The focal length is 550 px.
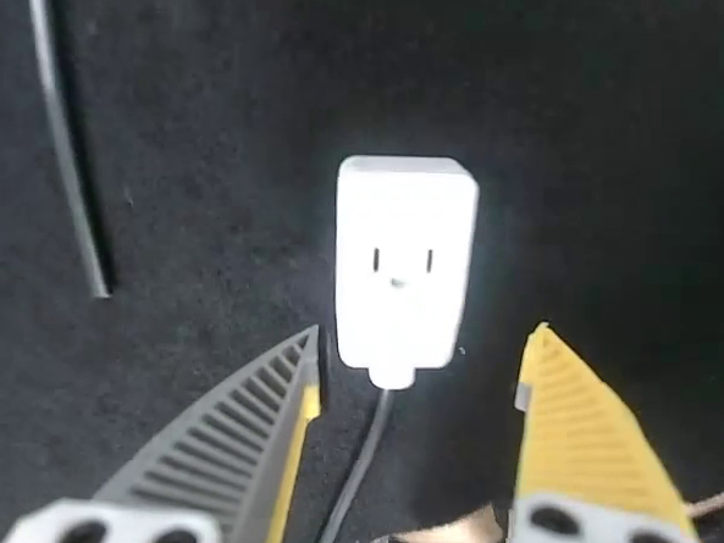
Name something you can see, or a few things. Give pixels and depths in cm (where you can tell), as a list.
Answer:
- black cloth worktop (611, 118): 12.7 cm
- thin grey cable (61, 143)
- white rectangular plastic outlet socket (405, 259): 11.8 cm
- thin dark cord (358, 472)

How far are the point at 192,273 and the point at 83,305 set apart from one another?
0.032 metres

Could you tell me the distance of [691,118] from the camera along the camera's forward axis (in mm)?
127

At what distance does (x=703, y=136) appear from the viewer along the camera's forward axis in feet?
0.424

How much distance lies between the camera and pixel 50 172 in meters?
0.132

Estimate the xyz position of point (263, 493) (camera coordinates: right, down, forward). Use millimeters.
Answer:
(-15, 34, 87)

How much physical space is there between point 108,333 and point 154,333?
0.013 meters

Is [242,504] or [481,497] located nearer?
[242,504]

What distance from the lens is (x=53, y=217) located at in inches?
5.43

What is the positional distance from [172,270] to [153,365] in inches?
1.27

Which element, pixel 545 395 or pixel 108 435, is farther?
pixel 108 435

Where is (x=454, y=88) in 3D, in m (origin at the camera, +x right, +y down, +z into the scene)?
(0.021, -0.041, 0.124)

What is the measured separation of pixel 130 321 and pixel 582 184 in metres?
0.123

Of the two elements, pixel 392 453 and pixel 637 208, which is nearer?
pixel 637 208

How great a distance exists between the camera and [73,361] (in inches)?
6.24

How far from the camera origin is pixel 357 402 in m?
0.165

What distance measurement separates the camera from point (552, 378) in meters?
0.111

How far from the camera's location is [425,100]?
4.92 inches
